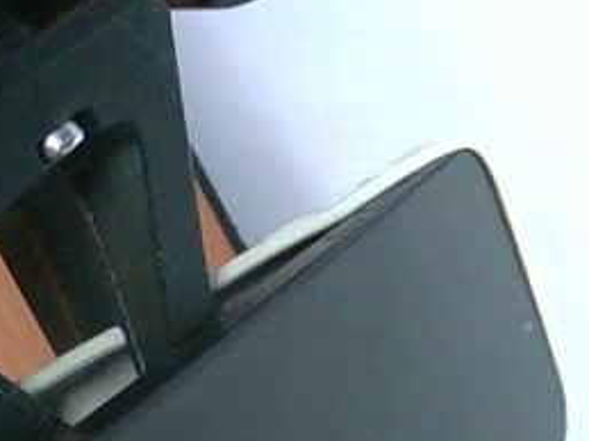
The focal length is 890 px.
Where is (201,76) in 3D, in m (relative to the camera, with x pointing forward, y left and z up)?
(0.626, 0.066, 0.099)

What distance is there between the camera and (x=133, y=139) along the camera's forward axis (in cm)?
11.3

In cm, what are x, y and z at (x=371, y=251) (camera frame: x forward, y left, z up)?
(14.6, -1.2, -0.5)

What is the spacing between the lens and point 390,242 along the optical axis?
151 millimetres

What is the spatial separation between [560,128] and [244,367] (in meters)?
0.384

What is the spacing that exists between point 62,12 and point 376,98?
17.36 inches

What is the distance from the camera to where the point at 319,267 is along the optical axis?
0.133 meters

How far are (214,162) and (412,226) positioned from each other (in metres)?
0.471

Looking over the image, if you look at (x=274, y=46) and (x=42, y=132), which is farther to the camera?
(x=274, y=46)

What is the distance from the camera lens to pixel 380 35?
0.529m

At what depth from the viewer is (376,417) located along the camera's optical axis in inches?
5.35

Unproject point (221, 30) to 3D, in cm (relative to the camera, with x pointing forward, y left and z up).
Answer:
(61.0, 5.1, 12.7)

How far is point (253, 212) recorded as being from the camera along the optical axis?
60.2 centimetres

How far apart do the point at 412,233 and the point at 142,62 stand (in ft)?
0.213

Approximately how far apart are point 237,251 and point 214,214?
2.8 centimetres

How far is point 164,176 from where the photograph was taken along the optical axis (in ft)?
0.379

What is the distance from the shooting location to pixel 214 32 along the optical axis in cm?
61.5

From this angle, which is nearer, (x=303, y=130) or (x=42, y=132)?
(x=42, y=132)

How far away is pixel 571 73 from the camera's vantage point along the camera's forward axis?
462 mm

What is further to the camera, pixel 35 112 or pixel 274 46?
pixel 274 46

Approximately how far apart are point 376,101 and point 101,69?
0.436m
